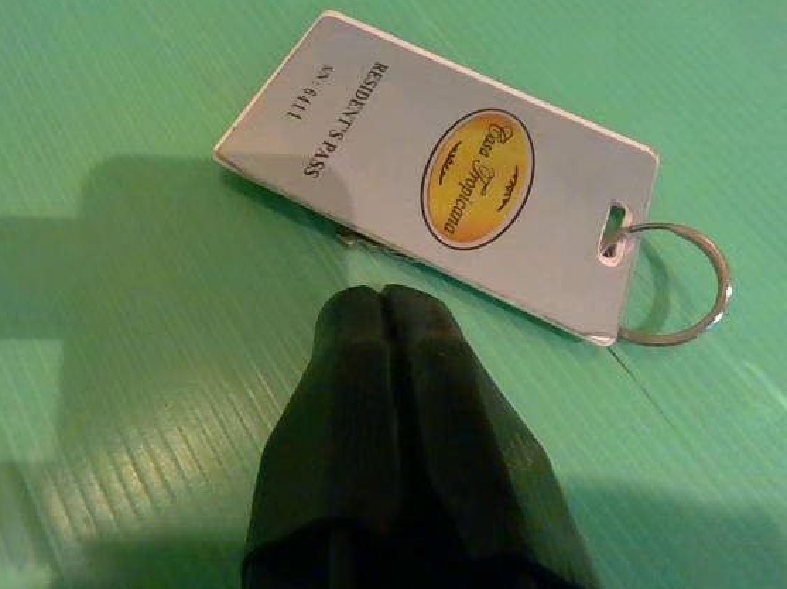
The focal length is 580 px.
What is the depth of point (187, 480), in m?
0.10
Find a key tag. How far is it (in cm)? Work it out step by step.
Location: (448, 182)
Opposite edges: (267, 83), (729, 295)
Apparent size = sqrt((729 - 267)^2 + (295 - 83)^2) = 508 px
Real size ≈ 10.1 cm
Depth = focal length * real size / apparent size = 580 * 10.1 / 508 = 11.5 cm
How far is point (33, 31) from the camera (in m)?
0.12
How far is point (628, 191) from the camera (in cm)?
11.5
